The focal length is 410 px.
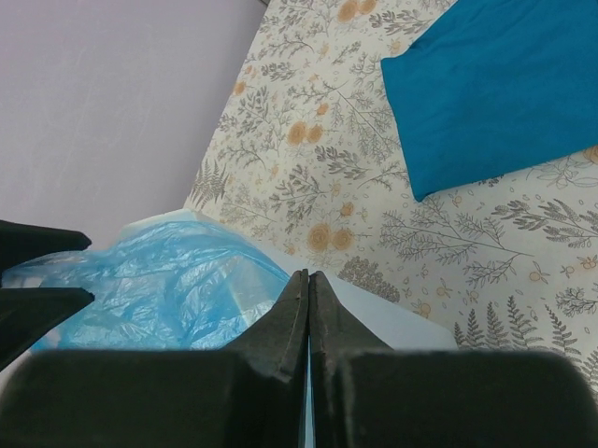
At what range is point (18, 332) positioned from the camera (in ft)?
0.753

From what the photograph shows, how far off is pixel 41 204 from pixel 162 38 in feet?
1.178

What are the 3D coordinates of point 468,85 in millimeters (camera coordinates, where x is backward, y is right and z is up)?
(-411, 175, 143)

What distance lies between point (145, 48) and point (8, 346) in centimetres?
62.6

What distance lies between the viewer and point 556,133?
349 millimetres

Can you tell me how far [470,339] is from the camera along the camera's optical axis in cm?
37.1

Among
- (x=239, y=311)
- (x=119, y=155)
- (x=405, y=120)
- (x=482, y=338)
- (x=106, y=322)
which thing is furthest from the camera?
(x=119, y=155)

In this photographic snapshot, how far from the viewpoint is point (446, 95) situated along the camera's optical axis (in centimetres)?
42.5

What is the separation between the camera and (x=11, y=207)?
2.227 ft

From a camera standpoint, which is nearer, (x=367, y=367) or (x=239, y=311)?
(x=367, y=367)

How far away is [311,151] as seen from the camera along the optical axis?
590 millimetres

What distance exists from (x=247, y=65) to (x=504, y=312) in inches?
25.14

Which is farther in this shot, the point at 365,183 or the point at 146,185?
the point at 146,185

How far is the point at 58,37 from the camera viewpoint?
25.19 inches

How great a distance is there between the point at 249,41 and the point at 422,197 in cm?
56.6

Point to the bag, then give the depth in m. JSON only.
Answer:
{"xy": [164, 280], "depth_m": 0.210}

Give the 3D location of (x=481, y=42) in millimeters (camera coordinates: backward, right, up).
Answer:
(-415, 191, 190)

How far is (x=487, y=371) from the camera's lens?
0.103ft
